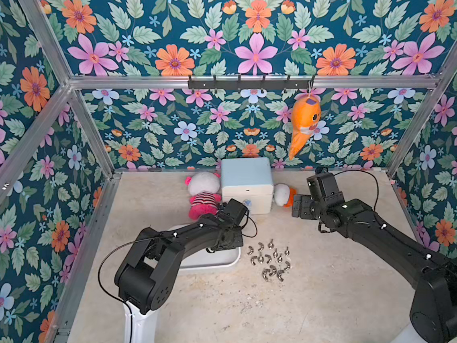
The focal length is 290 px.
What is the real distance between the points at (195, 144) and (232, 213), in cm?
47.4
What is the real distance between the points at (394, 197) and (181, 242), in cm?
94.2
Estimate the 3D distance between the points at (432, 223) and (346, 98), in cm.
52.6
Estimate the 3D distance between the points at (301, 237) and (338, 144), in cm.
42.1
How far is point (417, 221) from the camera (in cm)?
110.3
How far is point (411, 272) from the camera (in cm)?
49.3
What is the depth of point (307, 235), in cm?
103.2
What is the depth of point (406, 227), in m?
1.065
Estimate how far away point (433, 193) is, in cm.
101.6
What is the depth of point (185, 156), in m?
1.213
